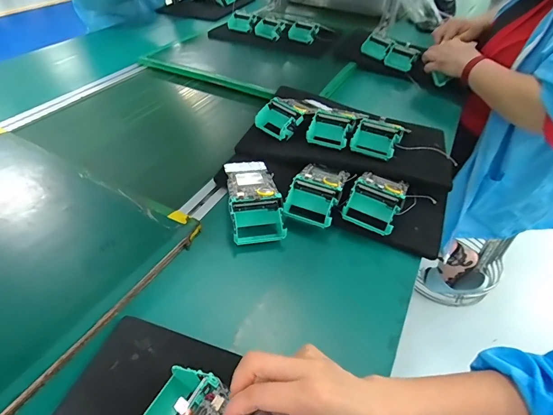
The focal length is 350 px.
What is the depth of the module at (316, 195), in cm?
52.0
